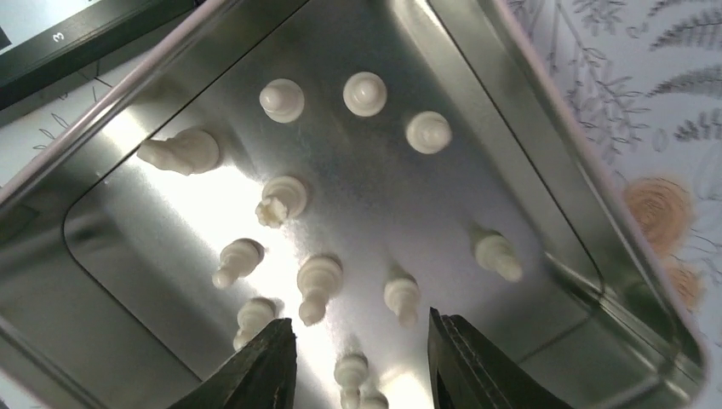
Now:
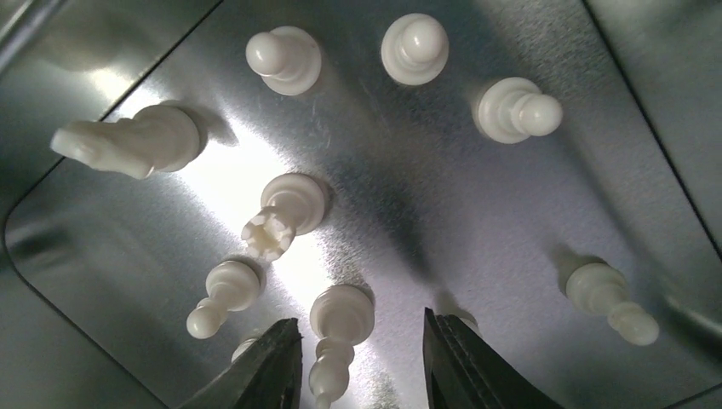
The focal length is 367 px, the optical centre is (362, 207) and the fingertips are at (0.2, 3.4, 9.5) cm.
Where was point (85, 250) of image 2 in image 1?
[127, 235]
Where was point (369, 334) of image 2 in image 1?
[340, 290]
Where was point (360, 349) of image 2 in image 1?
[333, 302]
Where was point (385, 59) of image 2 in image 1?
[346, 100]
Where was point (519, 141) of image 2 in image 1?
[435, 153]
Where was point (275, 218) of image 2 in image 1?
[277, 200]
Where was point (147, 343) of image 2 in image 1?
[171, 309]
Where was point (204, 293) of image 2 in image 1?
[219, 263]
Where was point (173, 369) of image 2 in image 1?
[189, 328]
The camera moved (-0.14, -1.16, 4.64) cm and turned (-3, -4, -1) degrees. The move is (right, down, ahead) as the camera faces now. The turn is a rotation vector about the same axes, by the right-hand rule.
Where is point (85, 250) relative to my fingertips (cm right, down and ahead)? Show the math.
In image 1: (127, 235)
Lens distortion: small
Corrected for the turn = (127, 235) rotated by (3, 4, 1) degrees = (162, 211)
Shift in x = 162 - 85 = 77 px
Pixels from centre = 162 - 362 = -200 px
Depth = (focal length * move right - pixels from centre * move ahead) / shift = (367 * (-0.14) - (-200) * 4.64) / 77 = (-51.38 - (-928)) / 77 = 876.62 / 77 = 11.4 cm
Right of the camera = (x - centre x) * depth / focal length = (85 - 362) * 11.4 / 367 = -8.6 cm
Down from the camera = (y - centre y) * depth / focal length = (250 - 207) * 11.4 / 367 = 1.3 cm
Offset = (right, down, depth) - fingertips = (-8.6, 1.3, 11.4) - (0.2, 3.4, 9.5) = (-8.8, -2.1, 1.9) cm
Between the fingers? no
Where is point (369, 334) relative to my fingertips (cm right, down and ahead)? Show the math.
In image 1: (340, 290)
Lens distortion: small
Corrected for the turn = (340, 290) rotated by (3, 4, 1) degrees = (364, 270)
Shift in y = 270 - 334 = -64 px
Pixels from centre = 270 - 207 = 63 px
Depth = (focal length * move down - pixels from centre * move ahead) / shift = (367 * (-1.16) - 63 * 4.64) / (-64) = (-425.72 - 292.32) / (-64) = -718.04 / (-64) = 11.2 cm
Right of the camera = (x - centre x) * depth / focal length = (369 - 362) * 11.2 / 367 = 0.2 cm
Down from the camera = (y - centre y) * depth / focal length = (334 - 207) * 11.2 / 367 = 3.9 cm
Offset = (right, down, depth) - fingertips = (0.2, 3.9, 11.2) - (0.2, 3.4, 9.5) = (0.0, 0.5, 1.7) cm
Between the fingers? maybe
